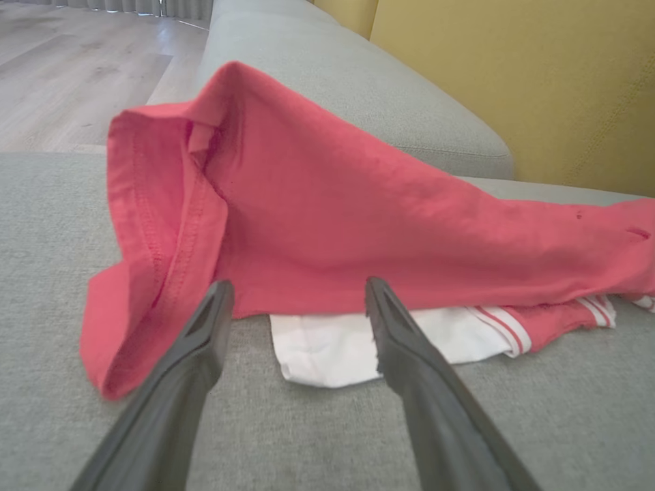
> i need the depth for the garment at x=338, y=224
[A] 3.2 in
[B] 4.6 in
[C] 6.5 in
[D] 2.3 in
[C] 6.5 in
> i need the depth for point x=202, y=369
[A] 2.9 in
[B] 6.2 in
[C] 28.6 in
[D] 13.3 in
[A] 2.9 in
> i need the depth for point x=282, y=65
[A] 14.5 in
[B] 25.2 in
[B] 25.2 in
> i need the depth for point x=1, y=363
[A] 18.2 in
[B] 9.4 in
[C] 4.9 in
[C] 4.9 in
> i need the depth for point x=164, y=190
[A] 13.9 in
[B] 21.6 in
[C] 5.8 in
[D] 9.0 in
[C] 5.8 in
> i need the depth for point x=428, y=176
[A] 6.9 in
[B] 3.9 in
[A] 6.9 in
